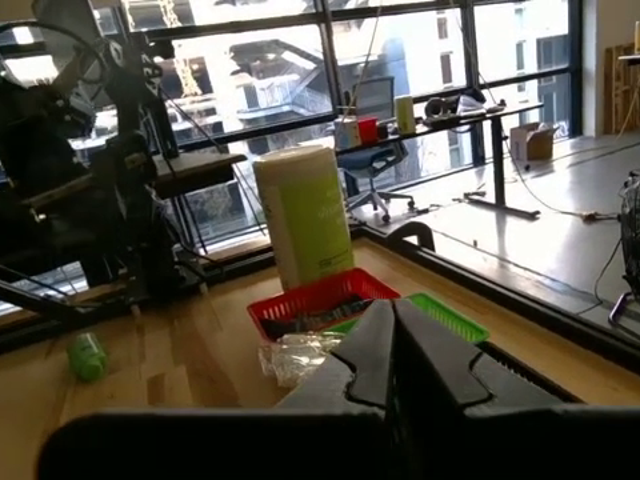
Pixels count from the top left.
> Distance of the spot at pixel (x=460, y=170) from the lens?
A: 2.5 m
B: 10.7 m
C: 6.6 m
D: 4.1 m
D
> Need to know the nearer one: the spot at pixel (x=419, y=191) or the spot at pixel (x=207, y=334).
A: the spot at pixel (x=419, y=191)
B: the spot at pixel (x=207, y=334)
B
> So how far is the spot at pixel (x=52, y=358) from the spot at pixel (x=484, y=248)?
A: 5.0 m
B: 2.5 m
B
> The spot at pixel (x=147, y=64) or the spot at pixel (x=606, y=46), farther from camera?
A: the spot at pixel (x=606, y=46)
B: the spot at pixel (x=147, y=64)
A
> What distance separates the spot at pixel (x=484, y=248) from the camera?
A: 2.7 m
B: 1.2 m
A
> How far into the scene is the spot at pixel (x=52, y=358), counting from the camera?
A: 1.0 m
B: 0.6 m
B
